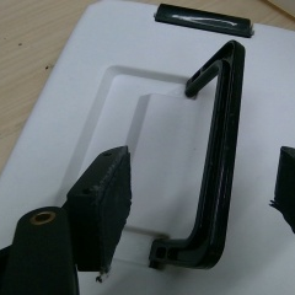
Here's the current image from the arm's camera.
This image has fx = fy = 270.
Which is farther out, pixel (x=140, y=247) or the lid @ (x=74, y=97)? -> The lid @ (x=74, y=97).
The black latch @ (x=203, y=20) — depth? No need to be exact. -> 18cm.
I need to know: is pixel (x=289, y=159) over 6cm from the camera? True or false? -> True.
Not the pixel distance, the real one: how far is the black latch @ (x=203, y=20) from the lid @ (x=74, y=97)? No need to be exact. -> 10cm.
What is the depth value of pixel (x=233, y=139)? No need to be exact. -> 10cm.
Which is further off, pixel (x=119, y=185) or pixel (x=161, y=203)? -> Pixel (x=161, y=203).
